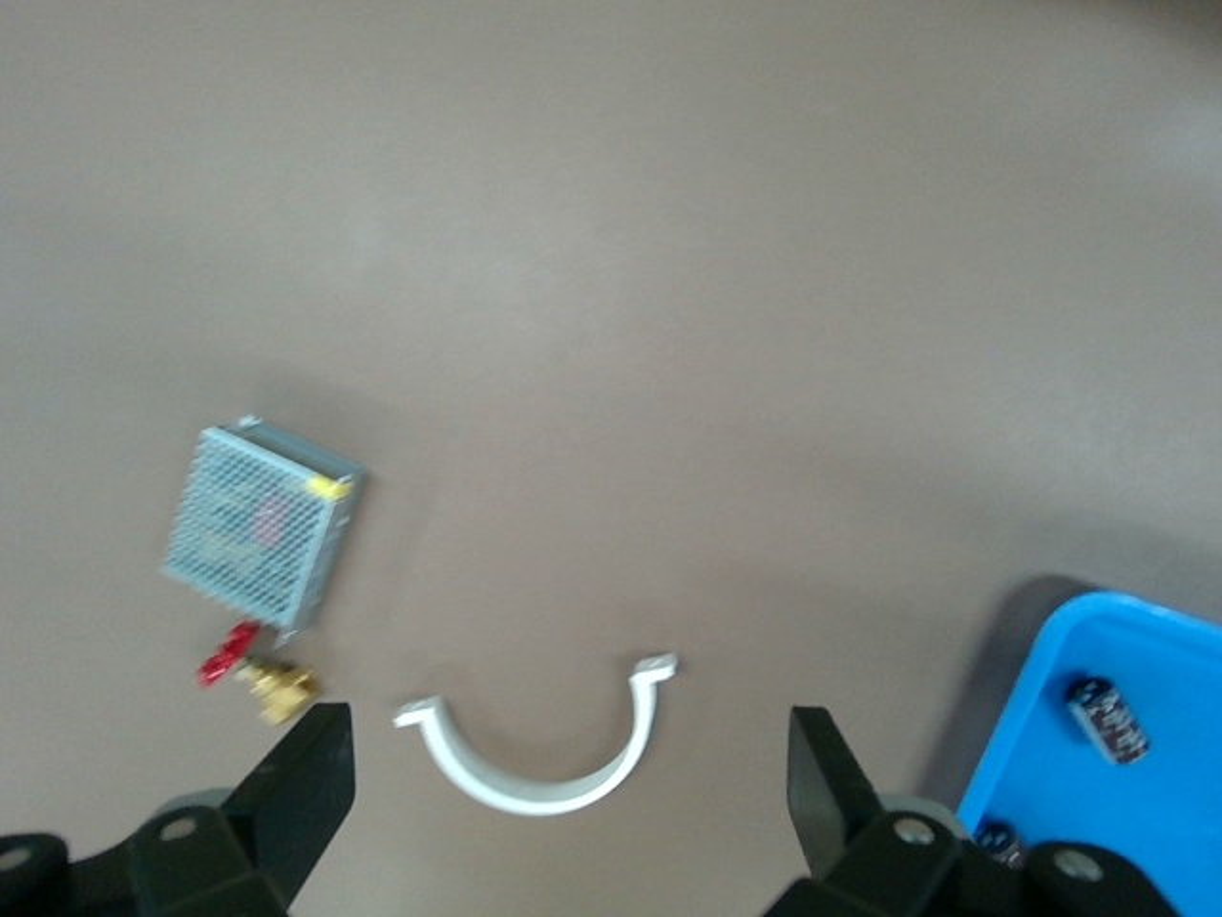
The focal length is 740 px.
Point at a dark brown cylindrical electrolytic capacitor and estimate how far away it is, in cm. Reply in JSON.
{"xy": [1100, 711], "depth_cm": 45.1}
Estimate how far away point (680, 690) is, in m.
0.52
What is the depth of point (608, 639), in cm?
51.6
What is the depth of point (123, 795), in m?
0.58
